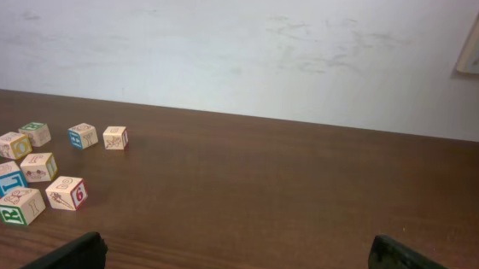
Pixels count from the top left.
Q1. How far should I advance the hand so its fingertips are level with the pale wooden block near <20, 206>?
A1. 17.3 cm

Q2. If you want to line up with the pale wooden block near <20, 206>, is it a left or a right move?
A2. left

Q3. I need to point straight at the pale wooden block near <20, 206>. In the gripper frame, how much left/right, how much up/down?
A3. left: 23.7 cm, down: 11.4 cm

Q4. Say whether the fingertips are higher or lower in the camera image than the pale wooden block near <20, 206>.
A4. lower

